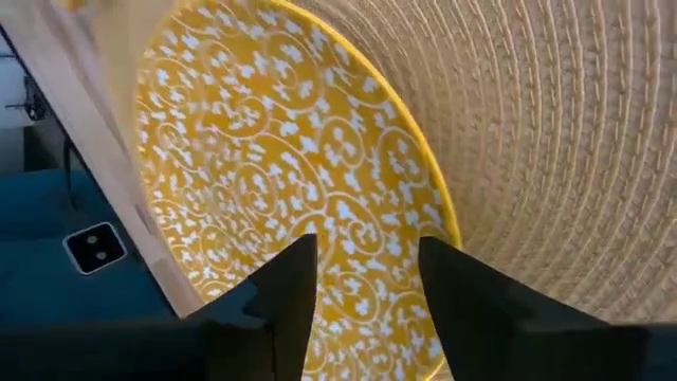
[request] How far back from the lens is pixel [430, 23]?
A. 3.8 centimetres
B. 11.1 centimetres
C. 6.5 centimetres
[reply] B. 11.1 centimetres
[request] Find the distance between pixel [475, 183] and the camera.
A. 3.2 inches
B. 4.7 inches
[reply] B. 4.7 inches
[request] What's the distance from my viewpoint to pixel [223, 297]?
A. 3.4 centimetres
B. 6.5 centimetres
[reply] B. 6.5 centimetres
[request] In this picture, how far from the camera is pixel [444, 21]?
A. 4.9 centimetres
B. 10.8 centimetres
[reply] B. 10.8 centimetres
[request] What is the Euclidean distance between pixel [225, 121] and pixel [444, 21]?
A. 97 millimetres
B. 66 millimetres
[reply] A. 97 millimetres
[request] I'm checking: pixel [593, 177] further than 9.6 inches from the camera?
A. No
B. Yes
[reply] A. No
